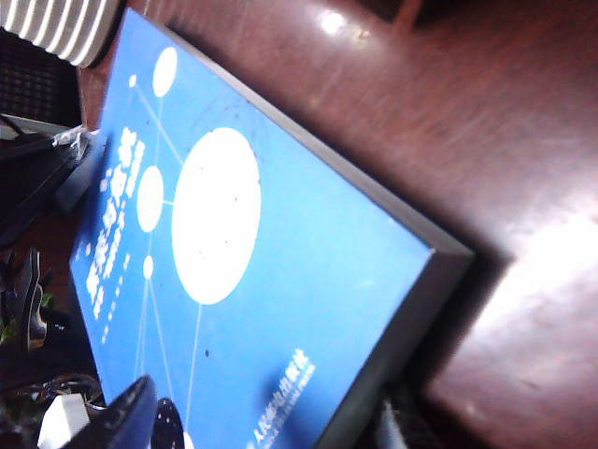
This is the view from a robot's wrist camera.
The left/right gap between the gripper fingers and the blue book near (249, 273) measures 7 mm left.
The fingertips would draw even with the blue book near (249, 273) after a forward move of 29 mm.
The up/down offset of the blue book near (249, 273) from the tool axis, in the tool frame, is 10 mm up.
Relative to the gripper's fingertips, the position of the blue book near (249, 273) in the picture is higher.
